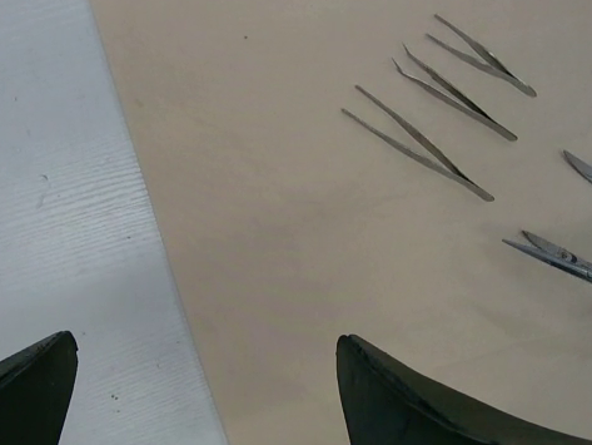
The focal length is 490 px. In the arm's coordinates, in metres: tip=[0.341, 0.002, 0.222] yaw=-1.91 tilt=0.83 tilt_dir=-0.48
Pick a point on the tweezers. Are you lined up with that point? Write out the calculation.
Tweezers: at (492, 65)
Spot straight below the gripper: (177, 290)
Offset right in the image: about 0.240 m
Offset up in the image: about 0.171 m
Image right, in the arm's axes = (cos(yaw), sin(yaw)) = (cos(-1.91), sin(-1.91)) = (-0.333, -0.943)
Image up, in the arm's axes = (-sin(yaw), cos(yaw)) = (0.943, -0.333)
Move = offset right * image right + offset up * image up = 0.240 * (-0.333, -0.943) + 0.171 * (0.943, -0.333) = (0.081, -0.283) m
New position = tip + move = (0.341, 0.002) + (0.081, -0.283) = (0.422, -0.281) m
Distance to move = sqrt(0.081^2 + (-0.283)^2) = 0.294 m
Lined up (within 0.02 m)? 0.294 >= 0.02, so no
